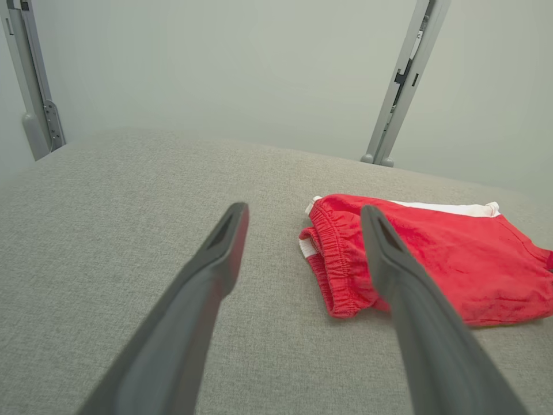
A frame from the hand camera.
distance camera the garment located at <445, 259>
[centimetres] Roughly 28.7 centimeters
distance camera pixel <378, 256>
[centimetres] Roughly 8.3 centimeters
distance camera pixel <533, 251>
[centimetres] Roughly 31.5 centimeters
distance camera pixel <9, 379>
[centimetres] Roughly 18.1 centimeters
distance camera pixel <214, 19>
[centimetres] Roughly 70.4 centimeters
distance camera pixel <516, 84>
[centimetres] Roughly 71.2 centimeters
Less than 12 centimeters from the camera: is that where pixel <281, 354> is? No
